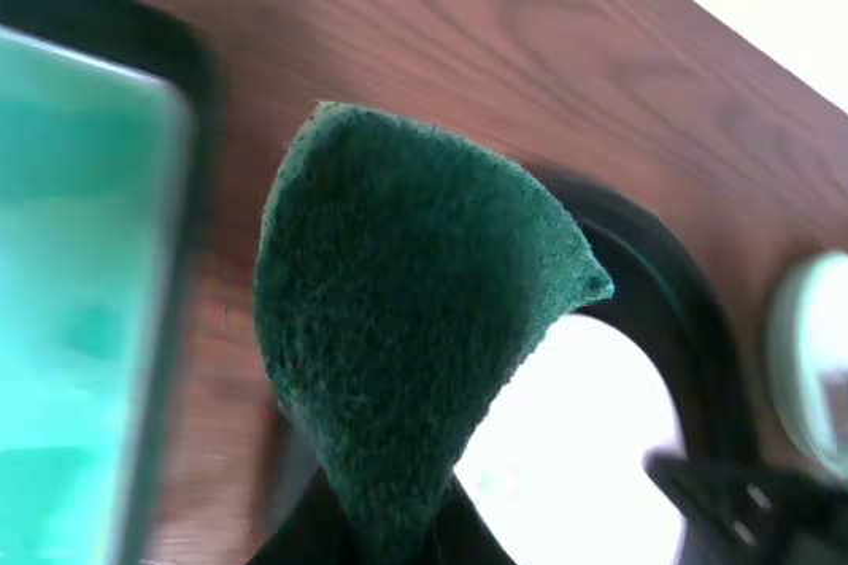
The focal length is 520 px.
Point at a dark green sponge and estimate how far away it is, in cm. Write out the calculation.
Position in the image: (427, 262)
Endpoints: (295, 424), (496, 156)
Size in pixels = √((496 − 295)² + (424 − 156)²) = 335 px
True size ≈ 4.9 cm
Depth = focal length × true size ÷ size in pixels = 520 × 4.9 ÷ 335 = 7.6 cm
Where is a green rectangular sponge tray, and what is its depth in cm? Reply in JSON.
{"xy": [32, 135], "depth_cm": 18.4}
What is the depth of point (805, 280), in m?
0.423
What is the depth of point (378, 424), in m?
0.070
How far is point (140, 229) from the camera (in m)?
0.199
